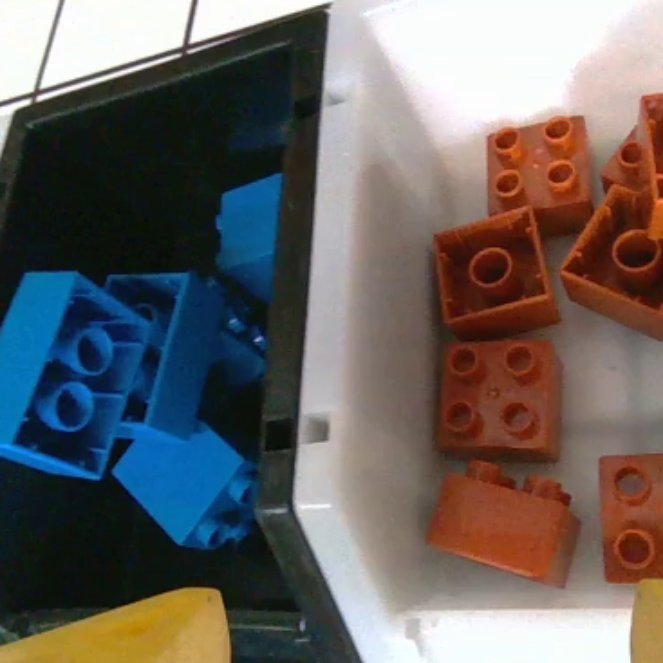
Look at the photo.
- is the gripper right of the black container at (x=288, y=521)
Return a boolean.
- True
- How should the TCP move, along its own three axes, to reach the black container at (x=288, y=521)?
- 2.8 cm left / 2.5 cm down / 5.1 cm forward
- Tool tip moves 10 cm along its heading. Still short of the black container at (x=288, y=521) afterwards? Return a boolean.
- False
